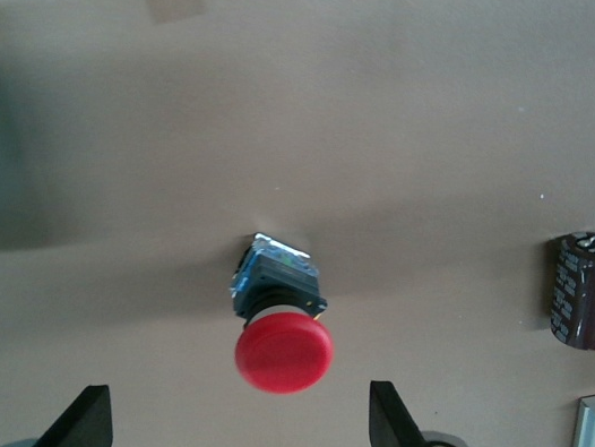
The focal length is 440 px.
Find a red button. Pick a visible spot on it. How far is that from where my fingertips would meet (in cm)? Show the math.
Where the fingertips would meet: pixel (242, 393), depth ≈ 16.4 cm
Red button: pixel (283, 353), depth ≈ 16.8 cm
Forward = object depth - fingertip depth = 16.8 - 16.4 = 0.4 cm
Right of the fingertips ≈ 1.5 cm
Down from the fingertips ≈ -1.4 cm
Straight-line distance = √(forward² + right² + down²) = √(0.4² + 1.5² + (-1.4)²) = 2.1 cm
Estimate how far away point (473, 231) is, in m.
0.24
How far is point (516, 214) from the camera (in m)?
0.23
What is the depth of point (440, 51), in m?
0.20
